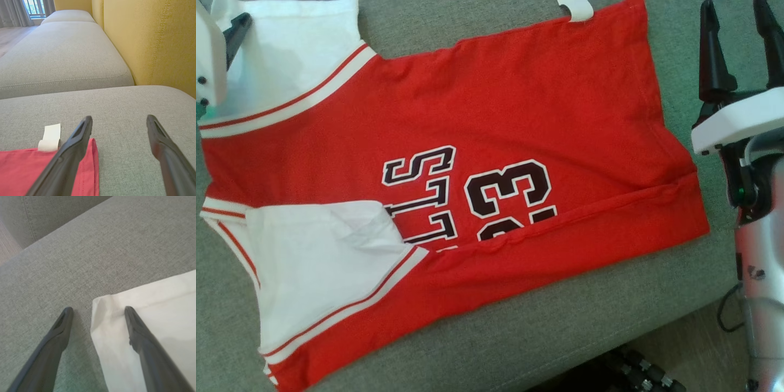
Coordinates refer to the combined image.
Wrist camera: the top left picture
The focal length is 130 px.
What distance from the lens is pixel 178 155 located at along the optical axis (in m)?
0.06

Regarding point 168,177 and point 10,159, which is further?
point 10,159

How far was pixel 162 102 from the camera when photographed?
11.65 inches

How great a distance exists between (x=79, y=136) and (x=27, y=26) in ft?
11.98

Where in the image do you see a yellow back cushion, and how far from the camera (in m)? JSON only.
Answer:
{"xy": [174, 41], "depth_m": 0.380}

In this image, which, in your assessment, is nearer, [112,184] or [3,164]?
[112,184]

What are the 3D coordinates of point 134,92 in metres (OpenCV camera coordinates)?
(0.095, -0.015, 0.340)

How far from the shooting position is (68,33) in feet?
2.85

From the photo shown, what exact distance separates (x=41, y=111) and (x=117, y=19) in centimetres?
71.4

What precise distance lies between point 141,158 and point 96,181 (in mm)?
70

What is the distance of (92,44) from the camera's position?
0.70m

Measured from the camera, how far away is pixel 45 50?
60.9 cm

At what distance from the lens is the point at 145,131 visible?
8.68 inches

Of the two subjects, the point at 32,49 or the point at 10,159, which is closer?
the point at 10,159

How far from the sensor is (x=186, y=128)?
22.5 centimetres

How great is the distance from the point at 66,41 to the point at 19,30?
2.61 meters

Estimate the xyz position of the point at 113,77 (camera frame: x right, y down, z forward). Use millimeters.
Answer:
(59, -74, 491)

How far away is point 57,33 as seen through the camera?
862 millimetres
